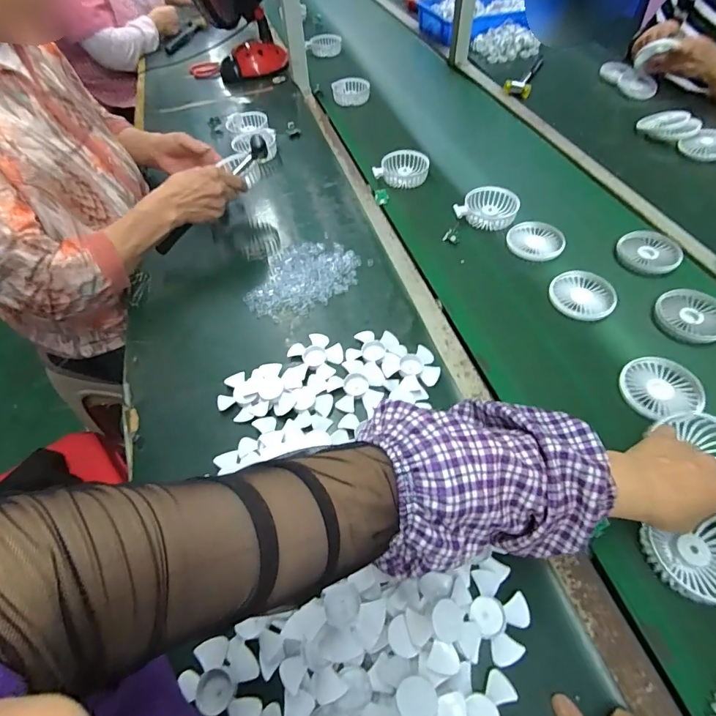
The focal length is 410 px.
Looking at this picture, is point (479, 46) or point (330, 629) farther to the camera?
point (479, 46)

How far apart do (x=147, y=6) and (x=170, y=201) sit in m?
1.462

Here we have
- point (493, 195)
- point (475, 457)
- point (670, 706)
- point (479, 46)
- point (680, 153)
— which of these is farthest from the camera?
point (479, 46)

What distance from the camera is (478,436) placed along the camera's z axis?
0.917 ft

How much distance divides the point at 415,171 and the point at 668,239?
1.469 ft

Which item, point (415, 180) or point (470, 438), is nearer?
point (470, 438)

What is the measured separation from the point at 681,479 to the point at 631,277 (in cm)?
40.2

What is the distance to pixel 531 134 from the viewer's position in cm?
95.4

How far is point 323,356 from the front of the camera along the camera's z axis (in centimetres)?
54.4

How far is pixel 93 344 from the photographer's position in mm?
728

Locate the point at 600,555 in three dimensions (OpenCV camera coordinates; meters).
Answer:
(0.238, 0.193, 0.404)

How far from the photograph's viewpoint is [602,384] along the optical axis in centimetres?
51.3

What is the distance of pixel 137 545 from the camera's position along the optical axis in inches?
6.58

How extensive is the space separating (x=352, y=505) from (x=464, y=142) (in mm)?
1099

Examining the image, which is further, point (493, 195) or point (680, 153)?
point (680, 153)

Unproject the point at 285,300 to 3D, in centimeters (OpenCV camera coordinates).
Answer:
(-10.9, -8.6, 61.5)

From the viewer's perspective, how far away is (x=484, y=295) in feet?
2.053

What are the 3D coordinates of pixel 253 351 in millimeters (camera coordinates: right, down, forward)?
(-143, -9, 566)

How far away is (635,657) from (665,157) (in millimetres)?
935

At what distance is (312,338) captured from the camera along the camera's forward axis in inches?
22.06

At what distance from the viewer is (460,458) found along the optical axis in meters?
0.260

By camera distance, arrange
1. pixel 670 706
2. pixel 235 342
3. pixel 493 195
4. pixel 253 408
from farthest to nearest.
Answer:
pixel 493 195 > pixel 235 342 > pixel 253 408 > pixel 670 706

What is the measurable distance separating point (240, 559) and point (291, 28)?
1.276 m
